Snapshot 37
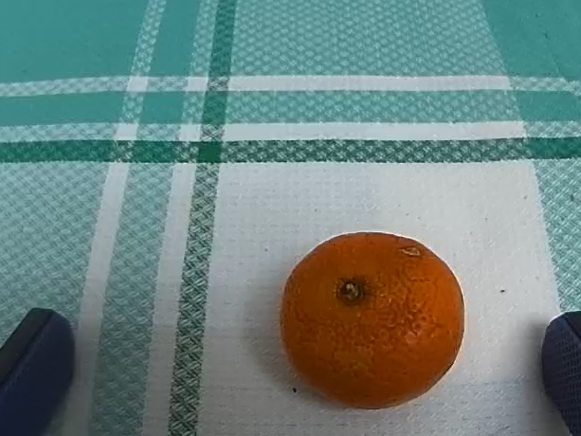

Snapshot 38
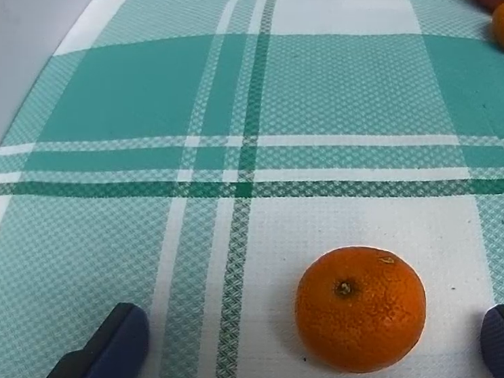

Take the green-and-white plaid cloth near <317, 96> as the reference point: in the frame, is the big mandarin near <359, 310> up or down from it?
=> down
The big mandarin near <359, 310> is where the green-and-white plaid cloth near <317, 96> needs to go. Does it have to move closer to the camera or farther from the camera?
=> closer
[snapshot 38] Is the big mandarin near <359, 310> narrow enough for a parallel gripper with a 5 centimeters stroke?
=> yes
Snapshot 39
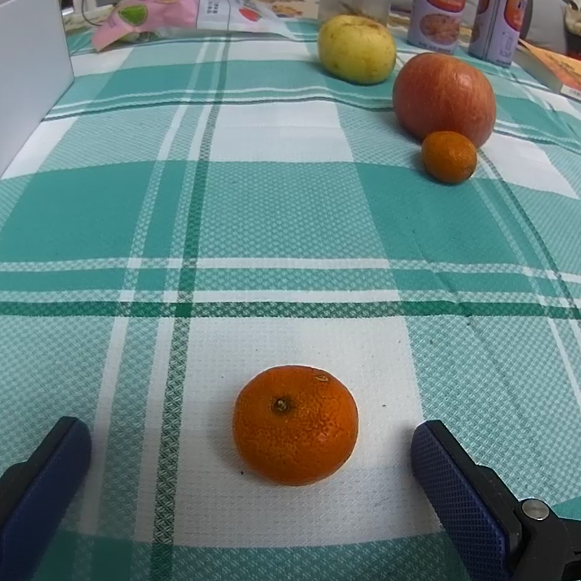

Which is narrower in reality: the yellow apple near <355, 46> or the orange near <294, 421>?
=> the orange
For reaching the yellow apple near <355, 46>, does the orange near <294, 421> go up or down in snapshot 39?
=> up
